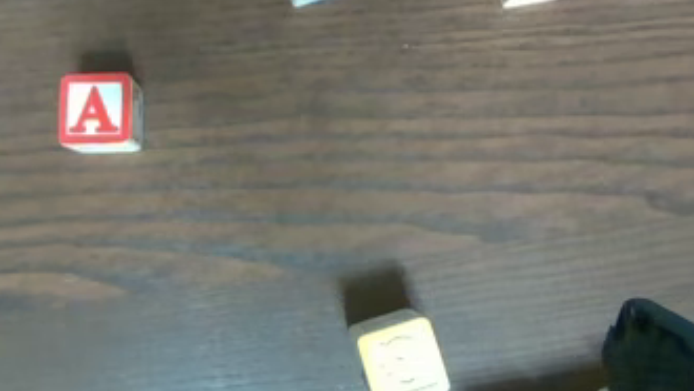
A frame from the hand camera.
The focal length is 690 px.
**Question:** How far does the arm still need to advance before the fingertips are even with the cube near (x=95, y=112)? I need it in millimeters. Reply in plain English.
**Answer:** In the gripper's forward direction, the gap from the tips to the cube near (x=95, y=112) measures 184mm.

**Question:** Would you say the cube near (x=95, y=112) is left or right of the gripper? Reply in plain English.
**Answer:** From the hand's current position, the cube near (x=95, y=112) is to the left.

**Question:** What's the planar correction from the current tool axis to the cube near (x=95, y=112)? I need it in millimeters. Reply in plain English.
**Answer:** To center the cube near (x=95, y=112) on the tool axis, the gripper moves 74mm to the left and 60mm down.

